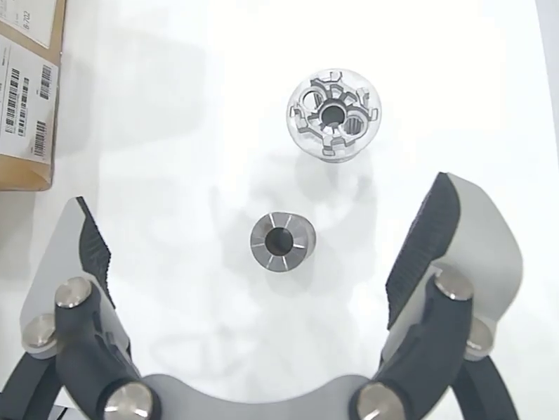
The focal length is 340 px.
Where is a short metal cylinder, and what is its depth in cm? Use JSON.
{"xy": [282, 239], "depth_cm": 24.2}
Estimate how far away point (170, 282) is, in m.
0.284
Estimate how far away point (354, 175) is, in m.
0.257
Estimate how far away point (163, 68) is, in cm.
31.2
